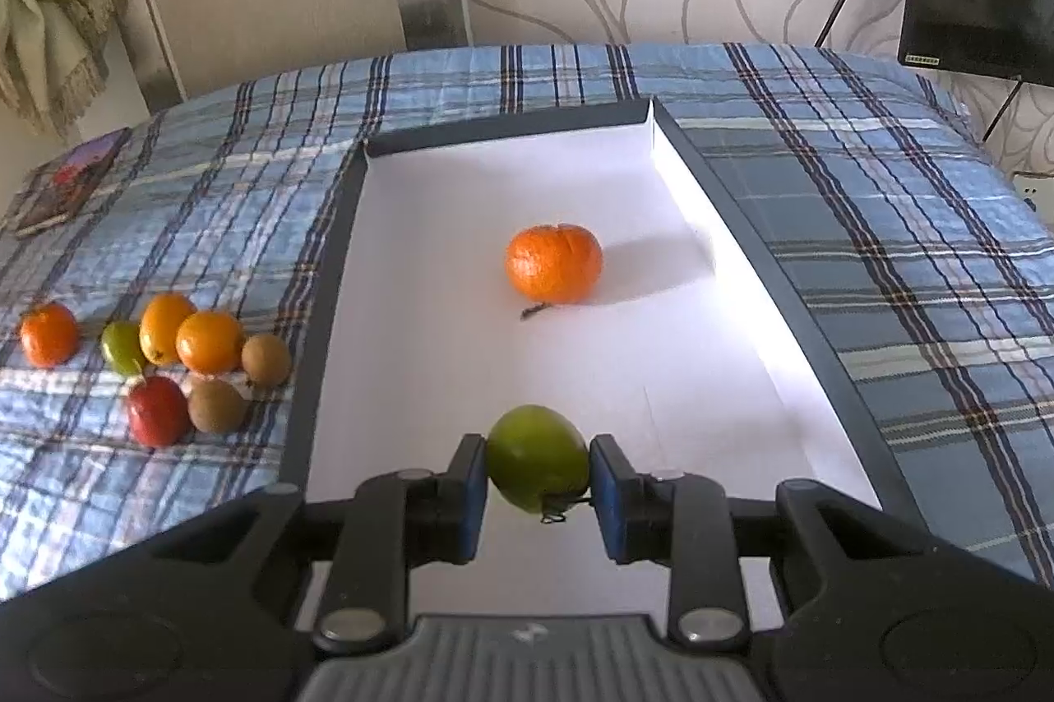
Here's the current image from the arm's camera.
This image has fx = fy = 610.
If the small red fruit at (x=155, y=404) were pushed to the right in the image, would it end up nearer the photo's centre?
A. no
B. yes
B
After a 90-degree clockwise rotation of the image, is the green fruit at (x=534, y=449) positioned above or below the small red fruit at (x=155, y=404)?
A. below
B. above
A
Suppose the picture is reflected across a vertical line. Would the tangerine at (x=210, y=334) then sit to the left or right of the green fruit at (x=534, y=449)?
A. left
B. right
B
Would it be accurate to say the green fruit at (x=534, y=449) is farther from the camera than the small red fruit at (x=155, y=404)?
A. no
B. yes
A
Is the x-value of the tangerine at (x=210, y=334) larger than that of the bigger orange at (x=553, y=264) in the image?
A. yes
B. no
B
